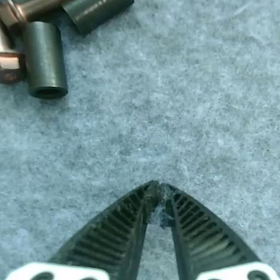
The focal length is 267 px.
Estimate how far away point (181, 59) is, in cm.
14.7
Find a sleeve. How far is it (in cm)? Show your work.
Pixel: (45, 59)
Edges: (39, 21), (49, 98)
Span in pixels = √((49 − 39)² + (98 − 21)²) = 78 px
True span ≈ 3.8 cm
Depth = focal length × true span ÷ span in pixels = 267 × 3.8 ÷ 78 = 13.0 cm
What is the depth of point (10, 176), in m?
0.137
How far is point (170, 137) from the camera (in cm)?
14.1
